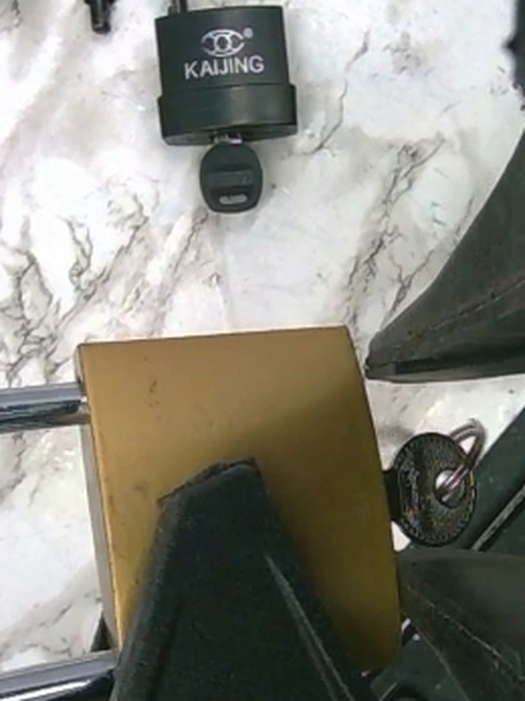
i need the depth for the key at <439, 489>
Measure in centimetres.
13.4 cm
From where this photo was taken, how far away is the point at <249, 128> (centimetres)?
33.0 cm
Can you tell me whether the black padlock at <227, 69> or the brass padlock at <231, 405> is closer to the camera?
The brass padlock
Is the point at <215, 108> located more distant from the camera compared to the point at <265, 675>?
Yes
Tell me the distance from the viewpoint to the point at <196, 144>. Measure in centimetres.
35.2 cm
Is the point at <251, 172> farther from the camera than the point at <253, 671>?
Yes
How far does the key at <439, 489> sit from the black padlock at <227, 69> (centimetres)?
24.0 cm
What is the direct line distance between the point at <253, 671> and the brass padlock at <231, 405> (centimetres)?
3.9 cm
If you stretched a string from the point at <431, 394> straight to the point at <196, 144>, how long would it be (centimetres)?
15.3 cm
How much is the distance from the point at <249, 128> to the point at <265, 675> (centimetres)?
26.4 cm
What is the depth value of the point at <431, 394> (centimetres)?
36.7 cm
